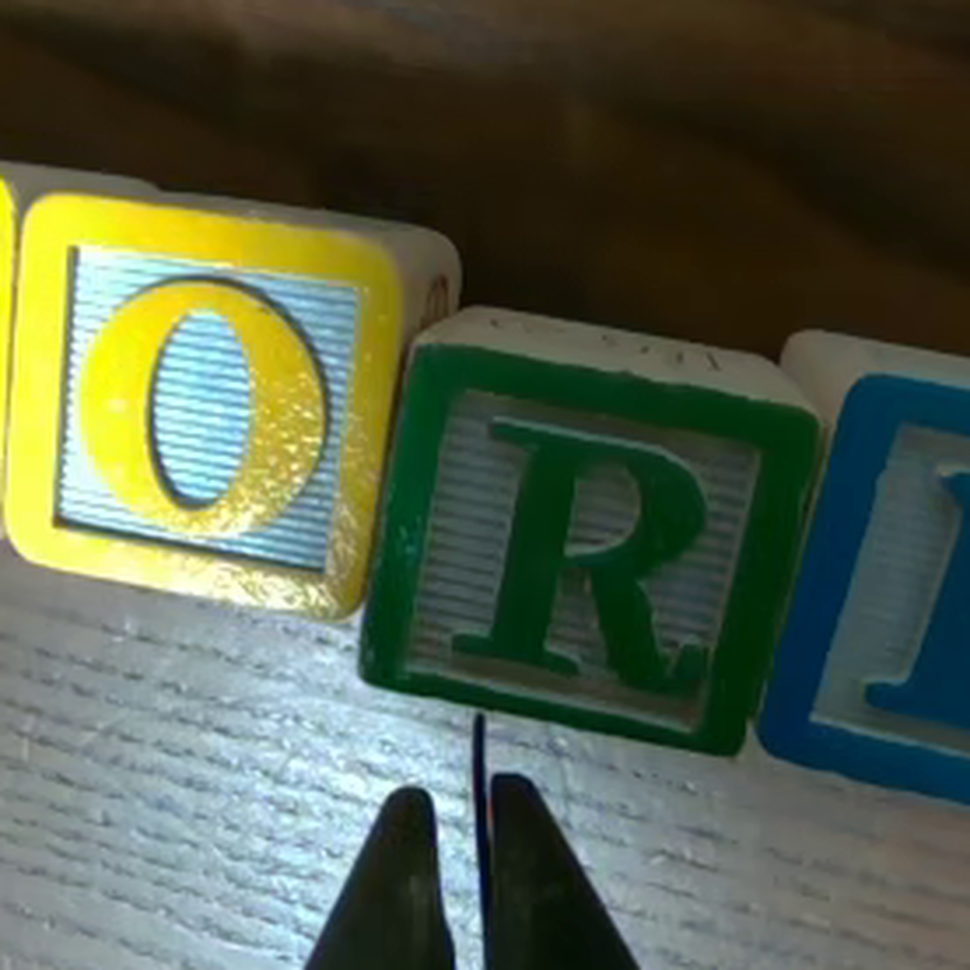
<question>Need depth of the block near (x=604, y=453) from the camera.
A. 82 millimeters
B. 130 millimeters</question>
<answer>A</answer>
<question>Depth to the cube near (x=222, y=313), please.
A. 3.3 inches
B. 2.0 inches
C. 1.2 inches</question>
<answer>A</answer>
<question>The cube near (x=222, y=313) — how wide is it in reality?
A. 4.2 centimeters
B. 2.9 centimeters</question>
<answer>B</answer>
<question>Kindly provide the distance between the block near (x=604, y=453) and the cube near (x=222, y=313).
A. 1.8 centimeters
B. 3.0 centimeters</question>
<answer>B</answer>
